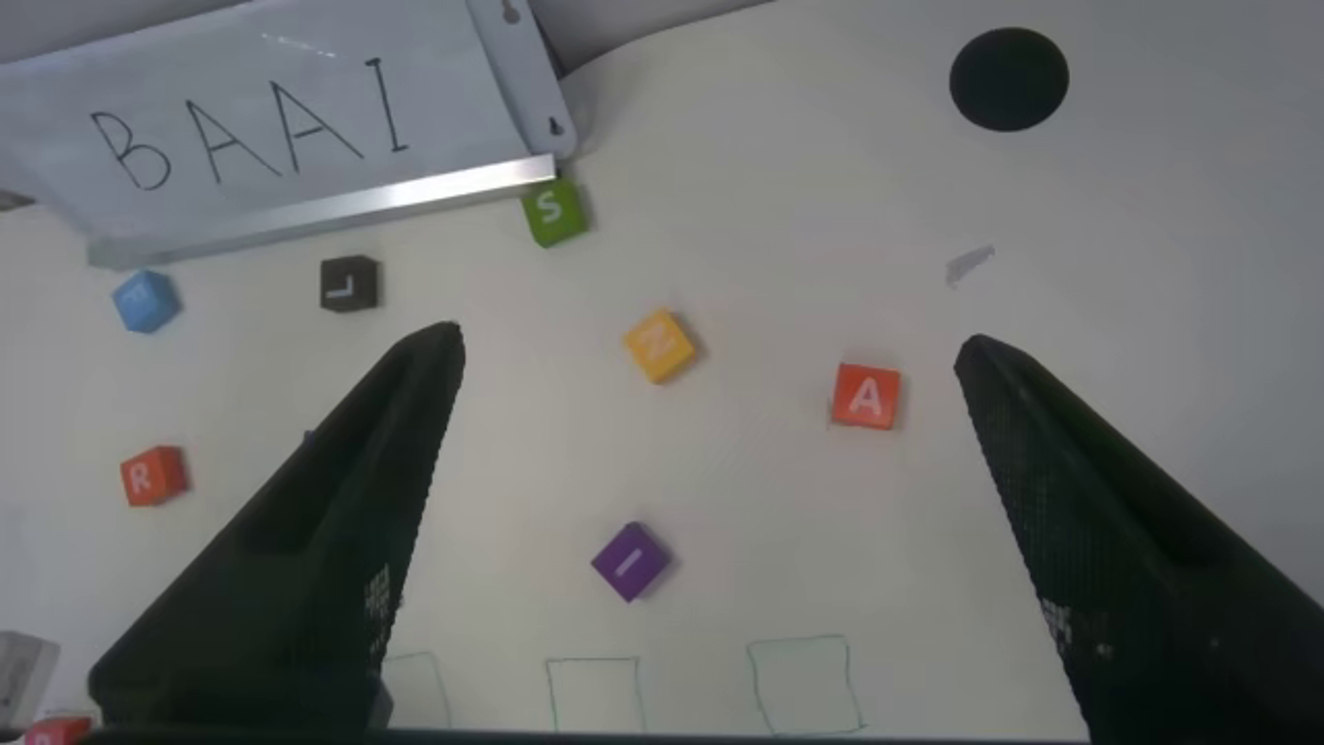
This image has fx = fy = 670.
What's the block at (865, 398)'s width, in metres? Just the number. 0.032
